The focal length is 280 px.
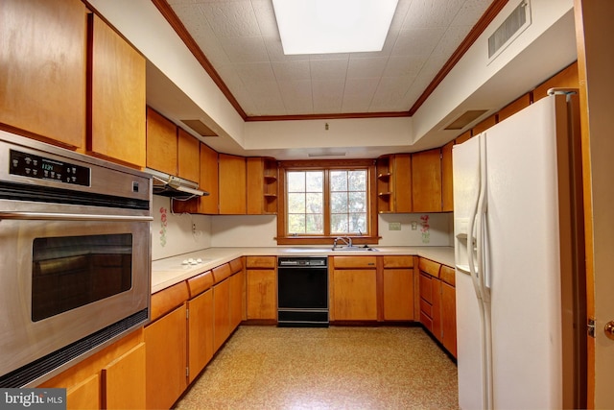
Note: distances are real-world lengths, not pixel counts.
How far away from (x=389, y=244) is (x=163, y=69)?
326 centimetres

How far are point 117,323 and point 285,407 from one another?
1.28 m

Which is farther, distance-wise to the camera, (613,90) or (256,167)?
(256,167)

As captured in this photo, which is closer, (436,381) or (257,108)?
(436,381)

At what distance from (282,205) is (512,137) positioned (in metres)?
3.05

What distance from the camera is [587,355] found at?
936 mm

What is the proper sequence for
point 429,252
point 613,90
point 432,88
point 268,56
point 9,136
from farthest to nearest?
point 429,252
point 432,88
point 268,56
point 613,90
point 9,136

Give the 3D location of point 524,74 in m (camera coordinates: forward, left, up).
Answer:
(1.67, -1.28, 0.77)

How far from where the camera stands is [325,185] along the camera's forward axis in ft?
13.0

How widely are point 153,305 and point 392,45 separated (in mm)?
2229

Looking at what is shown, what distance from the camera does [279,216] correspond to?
3951 mm

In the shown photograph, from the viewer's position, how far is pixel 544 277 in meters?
1.02

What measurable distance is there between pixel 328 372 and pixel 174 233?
193 centimetres

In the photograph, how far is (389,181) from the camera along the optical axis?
371 cm

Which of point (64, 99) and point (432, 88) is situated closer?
point (64, 99)

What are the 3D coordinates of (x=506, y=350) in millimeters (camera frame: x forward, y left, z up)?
(1238, -869, -637)

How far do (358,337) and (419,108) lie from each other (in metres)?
2.47

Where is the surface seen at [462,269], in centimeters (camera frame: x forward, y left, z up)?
(164, -90, -37)

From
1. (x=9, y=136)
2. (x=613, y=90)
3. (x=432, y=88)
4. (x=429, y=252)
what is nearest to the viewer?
(x=9, y=136)

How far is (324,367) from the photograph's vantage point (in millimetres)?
2340

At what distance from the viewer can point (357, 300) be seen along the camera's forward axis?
327 centimetres

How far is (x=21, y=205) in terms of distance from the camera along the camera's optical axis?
29.5 inches

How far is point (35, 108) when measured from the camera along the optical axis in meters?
0.85
